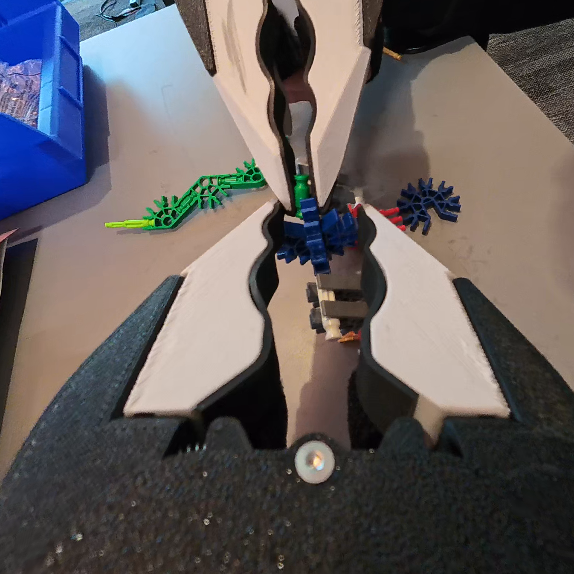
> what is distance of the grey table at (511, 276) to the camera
17.7 cm.
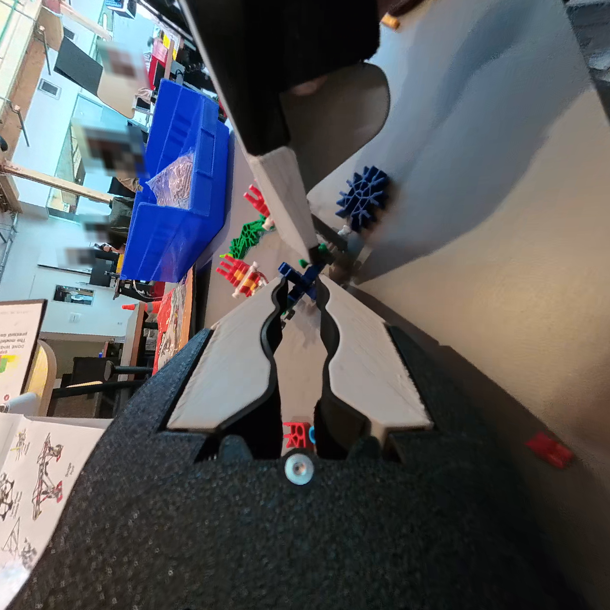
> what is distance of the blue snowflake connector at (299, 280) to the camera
14.7 cm.
